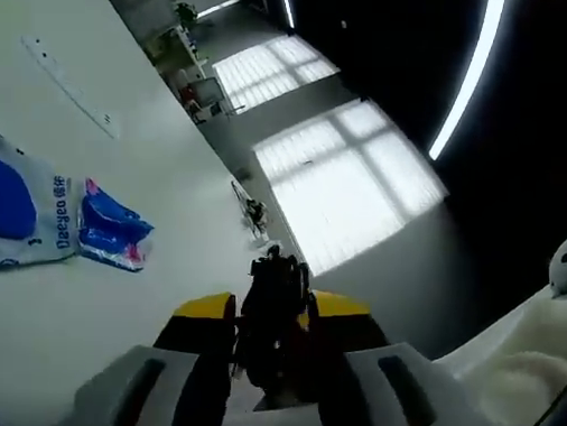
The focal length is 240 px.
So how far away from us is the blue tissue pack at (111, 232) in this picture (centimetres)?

25.9 centimetres

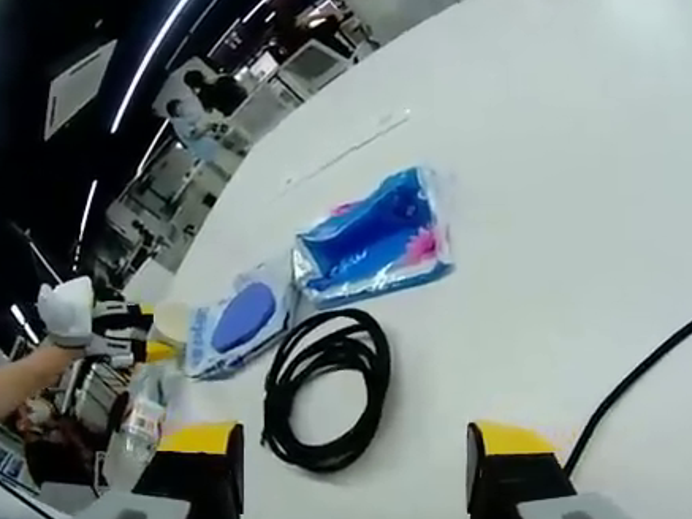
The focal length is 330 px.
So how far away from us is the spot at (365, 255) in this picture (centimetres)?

26.7 centimetres

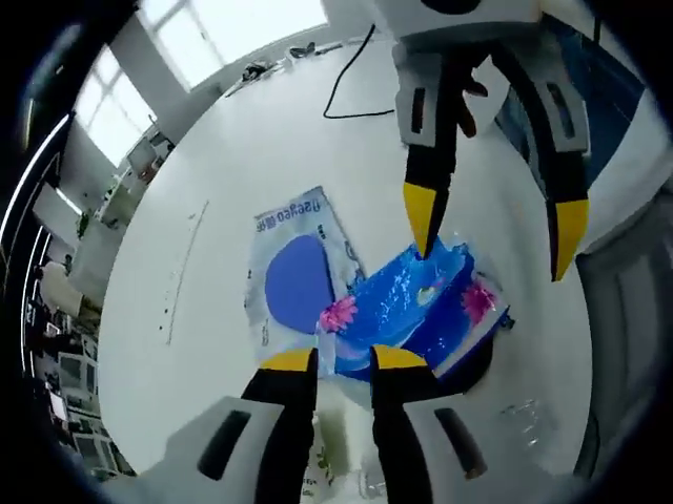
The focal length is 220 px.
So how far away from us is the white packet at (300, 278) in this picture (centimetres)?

22.4 centimetres

